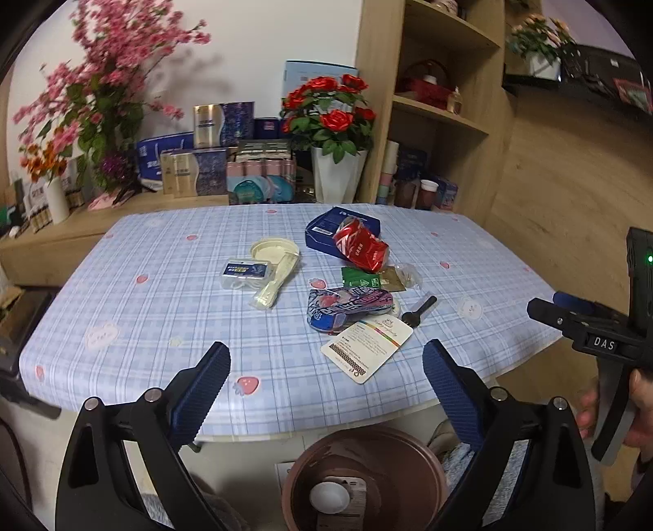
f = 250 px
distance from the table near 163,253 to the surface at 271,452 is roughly 23.0 inches
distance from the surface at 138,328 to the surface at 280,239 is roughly 12.5 inches
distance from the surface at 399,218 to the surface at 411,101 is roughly 14.3 inches
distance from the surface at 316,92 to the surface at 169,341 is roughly 25.6 inches
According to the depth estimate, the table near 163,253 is 17.3 inches from the camera.
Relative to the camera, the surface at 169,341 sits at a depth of 11.1 inches.
